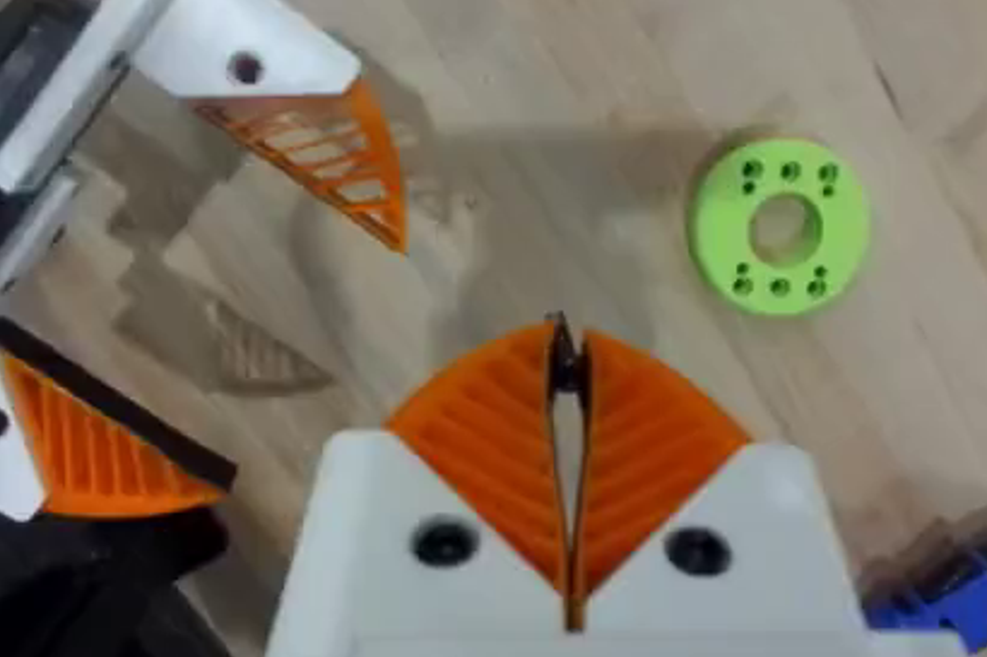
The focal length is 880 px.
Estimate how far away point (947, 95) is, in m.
0.462
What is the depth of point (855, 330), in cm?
47.9
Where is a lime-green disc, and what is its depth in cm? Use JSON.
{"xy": [783, 285], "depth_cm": 45.6}
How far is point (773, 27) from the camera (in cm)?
44.3
